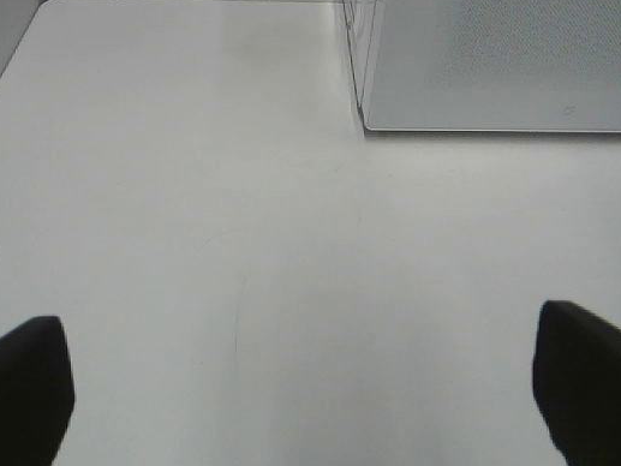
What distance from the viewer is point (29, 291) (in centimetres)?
40.4

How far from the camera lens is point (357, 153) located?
0.502 meters

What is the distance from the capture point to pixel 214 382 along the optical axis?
36.8 centimetres

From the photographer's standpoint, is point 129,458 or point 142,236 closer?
point 129,458

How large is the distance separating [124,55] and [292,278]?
12.38 inches

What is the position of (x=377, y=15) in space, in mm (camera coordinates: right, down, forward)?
(50, -163, 437)

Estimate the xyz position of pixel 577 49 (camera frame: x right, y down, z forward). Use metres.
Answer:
(0.200, -0.137, 0.444)

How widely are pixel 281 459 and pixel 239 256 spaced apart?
144 mm

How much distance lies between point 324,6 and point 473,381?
44.7cm

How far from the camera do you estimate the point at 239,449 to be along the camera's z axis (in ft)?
1.126

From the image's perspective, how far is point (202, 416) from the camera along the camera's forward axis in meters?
0.355

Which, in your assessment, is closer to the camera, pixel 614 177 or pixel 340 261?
pixel 340 261

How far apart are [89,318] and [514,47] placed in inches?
14.09

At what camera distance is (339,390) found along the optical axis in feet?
1.208

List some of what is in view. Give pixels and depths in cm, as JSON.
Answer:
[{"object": "bare table", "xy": [215, 205], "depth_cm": 45.9}]

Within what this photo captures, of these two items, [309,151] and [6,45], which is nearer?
[309,151]

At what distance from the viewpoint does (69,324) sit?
0.388 metres

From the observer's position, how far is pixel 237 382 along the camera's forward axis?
1.209ft
